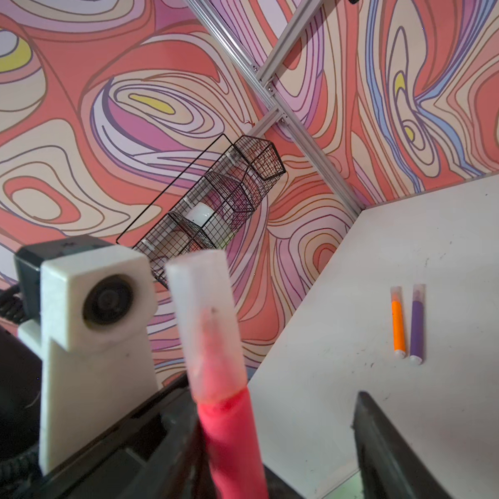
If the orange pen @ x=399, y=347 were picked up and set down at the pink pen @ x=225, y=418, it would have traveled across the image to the left.
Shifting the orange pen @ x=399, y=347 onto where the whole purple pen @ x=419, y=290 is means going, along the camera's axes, 57 mm right, 71 mm up and 56 mm forward.
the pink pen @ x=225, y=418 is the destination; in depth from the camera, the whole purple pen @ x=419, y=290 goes closer
